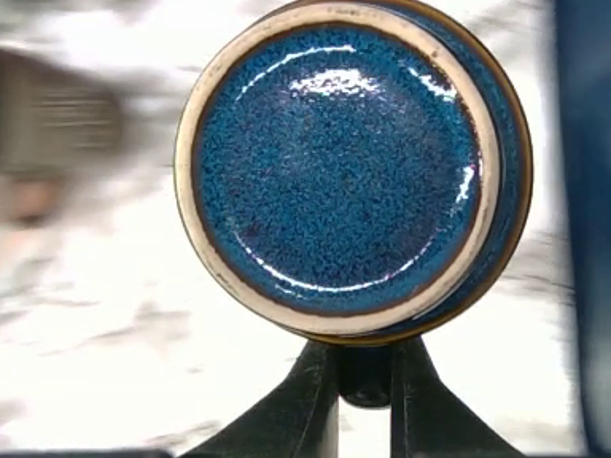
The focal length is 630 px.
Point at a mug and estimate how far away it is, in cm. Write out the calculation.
Pixel: (352, 155)
Edges: (175, 167), (532, 167)
Apparent size = 532 − 175 = 357 px
Physical size ≈ 5.7 cm
Depth = focal length × physical size / apparent size = 630 × 5.7 / 357 = 10.1 cm
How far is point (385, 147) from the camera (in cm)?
9.4
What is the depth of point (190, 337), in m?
0.38
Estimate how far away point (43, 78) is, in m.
0.31
